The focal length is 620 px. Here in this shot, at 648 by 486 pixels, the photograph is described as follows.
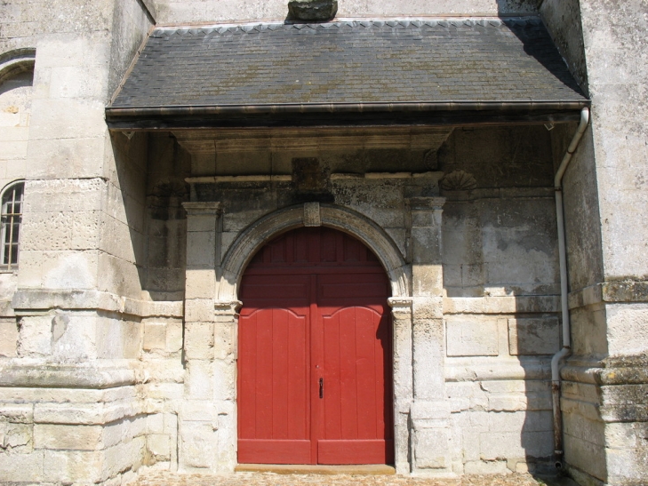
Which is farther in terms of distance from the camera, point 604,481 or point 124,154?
point 124,154

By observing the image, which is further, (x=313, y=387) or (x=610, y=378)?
(x=313, y=387)

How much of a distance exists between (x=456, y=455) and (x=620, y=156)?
289 cm

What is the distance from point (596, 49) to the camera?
16.9 feet

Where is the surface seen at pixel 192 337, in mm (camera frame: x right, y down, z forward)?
(-1216, 871, 5714)

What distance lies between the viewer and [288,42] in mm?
6176

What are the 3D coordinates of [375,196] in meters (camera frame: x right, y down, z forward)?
(0.49, -0.44, 5.90)

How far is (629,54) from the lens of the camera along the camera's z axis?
5.13 meters

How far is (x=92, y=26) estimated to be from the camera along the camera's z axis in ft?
17.7

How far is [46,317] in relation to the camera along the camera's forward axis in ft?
16.2

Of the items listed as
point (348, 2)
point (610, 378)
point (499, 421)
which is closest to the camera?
point (610, 378)

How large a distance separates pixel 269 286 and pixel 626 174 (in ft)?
10.8

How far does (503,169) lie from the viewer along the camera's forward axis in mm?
6040

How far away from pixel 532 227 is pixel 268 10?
357cm

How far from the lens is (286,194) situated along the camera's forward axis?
5.96 meters

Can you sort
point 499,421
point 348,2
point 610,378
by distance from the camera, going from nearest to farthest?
point 610,378, point 499,421, point 348,2

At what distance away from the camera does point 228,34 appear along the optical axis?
6421mm

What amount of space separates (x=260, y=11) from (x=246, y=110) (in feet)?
6.95

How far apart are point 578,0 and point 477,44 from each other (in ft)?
3.27

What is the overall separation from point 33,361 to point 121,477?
47.3 inches

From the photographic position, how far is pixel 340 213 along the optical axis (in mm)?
5863

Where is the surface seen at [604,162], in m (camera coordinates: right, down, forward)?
(2.24, -0.65, 4.96)

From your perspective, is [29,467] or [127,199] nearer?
[29,467]
